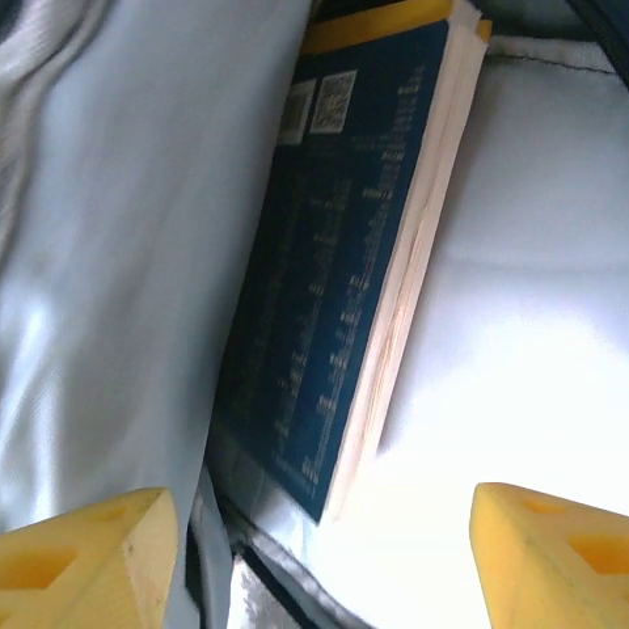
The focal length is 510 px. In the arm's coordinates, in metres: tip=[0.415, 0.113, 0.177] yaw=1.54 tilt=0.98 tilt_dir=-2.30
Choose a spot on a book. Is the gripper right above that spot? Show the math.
Book: at (387, 71)
Spot straight below the gripper: (590, 443)
Gap right in the picture ≈ -0.043 m
Gap up in the picture ≈ 0.137 m
Picture right, in the arm's axes = (cos(yaw), sin(yaw)) = (cos(1.54), sin(1.54)) = (0.031, 1.000)
Picture up, in the arm's axes = (-sin(yaw), cos(yaw)) = (-1.000, 0.031)
Move = gap right × picture right + gap up × picture up = -0.043 × (0.031, 1.000) + 0.137 × (-1.000, 0.031) = (-0.138, -0.039) m
New position = tip + move = (0.415, 0.113) + (-0.138, -0.039) = (0.277, 0.074) m
Length of the move = √((-0.138)² + (-0.039)²) = 0.143 m
Lined up (within 0.02 m)? 0.143 ≥ 0.02, so no
